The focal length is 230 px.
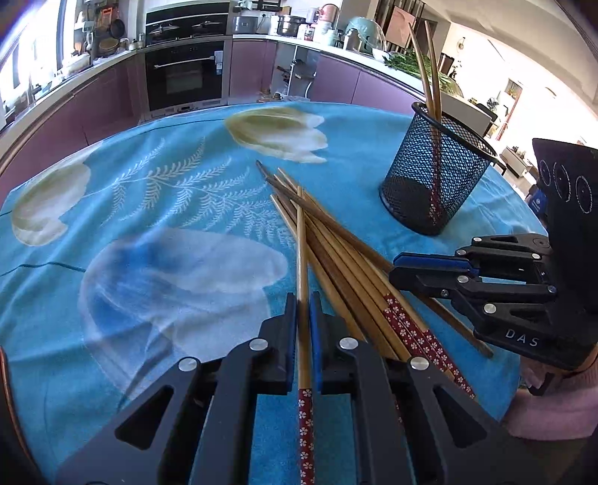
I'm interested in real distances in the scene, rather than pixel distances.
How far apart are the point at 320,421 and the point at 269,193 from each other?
0.168 meters

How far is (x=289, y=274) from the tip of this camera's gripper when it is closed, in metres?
0.022

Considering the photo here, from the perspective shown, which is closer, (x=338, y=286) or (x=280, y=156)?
(x=338, y=286)

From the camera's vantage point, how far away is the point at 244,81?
1.862 metres

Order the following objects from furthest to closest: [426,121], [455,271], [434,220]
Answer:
1. [434,220]
2. [426,121]
3. [455,271]

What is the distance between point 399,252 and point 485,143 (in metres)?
0.142

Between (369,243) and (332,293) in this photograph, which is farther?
(369,243)

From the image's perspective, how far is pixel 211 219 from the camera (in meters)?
0.160

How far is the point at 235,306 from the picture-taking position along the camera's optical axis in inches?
4.92

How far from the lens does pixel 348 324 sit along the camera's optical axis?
127mm

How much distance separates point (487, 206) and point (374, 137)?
0.660 feet

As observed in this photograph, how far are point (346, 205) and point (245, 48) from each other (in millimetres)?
2316

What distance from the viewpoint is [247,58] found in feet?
5.401

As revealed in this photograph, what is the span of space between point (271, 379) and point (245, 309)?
0.063 metres

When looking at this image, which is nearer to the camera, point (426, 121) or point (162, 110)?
point (426, 121)

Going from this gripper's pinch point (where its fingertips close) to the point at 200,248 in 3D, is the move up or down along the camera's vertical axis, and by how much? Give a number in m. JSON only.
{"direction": "up", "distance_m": 0.031}

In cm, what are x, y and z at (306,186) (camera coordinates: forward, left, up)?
(20.1, -0.5, 4.9)

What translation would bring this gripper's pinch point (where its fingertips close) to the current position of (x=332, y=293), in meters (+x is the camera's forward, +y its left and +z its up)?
(0.006, -0.019, 0.004)

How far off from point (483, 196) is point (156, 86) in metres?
2.435

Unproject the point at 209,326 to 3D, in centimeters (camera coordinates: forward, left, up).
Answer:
(11.5, 5.1, -4.7)

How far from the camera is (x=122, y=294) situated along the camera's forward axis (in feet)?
0.363

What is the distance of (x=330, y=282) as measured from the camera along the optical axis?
0.461 ft

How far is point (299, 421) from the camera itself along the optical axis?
0.085m

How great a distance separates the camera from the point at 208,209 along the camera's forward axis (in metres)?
0.165

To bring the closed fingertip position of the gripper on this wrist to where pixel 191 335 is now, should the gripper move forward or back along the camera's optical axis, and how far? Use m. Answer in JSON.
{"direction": "back", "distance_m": 0.022}

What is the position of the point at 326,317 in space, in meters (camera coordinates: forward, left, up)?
(0.099, -0.011, -0.034)

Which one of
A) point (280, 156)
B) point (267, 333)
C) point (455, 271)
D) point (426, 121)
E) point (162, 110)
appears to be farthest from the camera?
point (162, 110)
